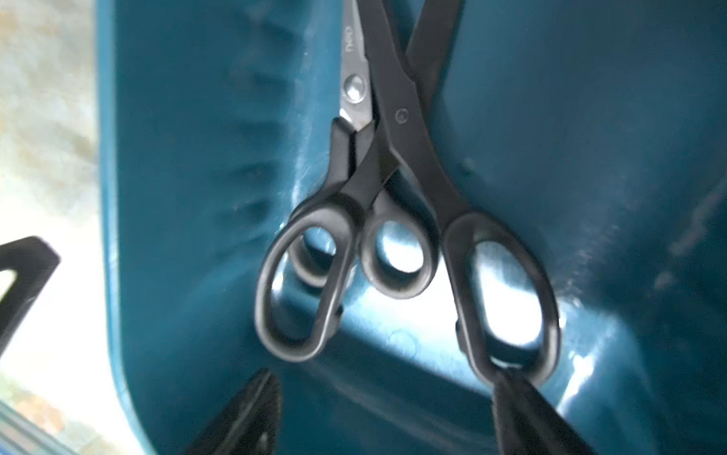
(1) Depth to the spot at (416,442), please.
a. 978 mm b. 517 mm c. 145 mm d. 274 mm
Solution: c
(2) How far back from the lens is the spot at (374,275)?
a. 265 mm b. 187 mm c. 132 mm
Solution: c
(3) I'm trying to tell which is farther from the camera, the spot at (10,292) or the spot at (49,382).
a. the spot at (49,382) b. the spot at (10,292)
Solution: a
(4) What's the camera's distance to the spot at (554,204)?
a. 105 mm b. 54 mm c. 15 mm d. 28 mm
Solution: a
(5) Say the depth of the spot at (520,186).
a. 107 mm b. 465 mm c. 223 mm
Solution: a
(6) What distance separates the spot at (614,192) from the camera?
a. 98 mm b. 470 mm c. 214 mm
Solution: a
